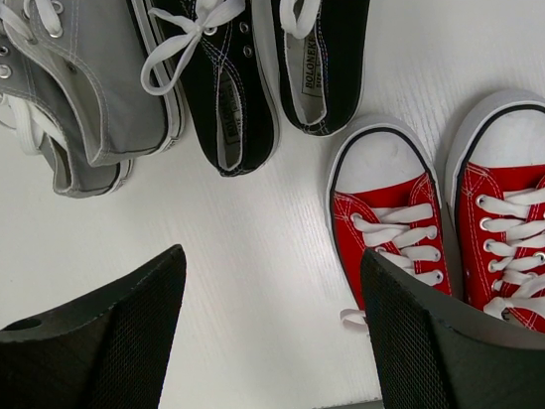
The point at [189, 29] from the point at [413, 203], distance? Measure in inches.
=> about 7.5 in
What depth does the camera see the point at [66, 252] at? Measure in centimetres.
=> about 38.5 cm
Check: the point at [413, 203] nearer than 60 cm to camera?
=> yep
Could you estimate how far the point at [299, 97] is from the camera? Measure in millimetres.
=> about 286 mm
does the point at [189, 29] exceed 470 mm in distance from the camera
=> nope
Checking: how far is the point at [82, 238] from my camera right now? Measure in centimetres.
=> about 37.8 cm
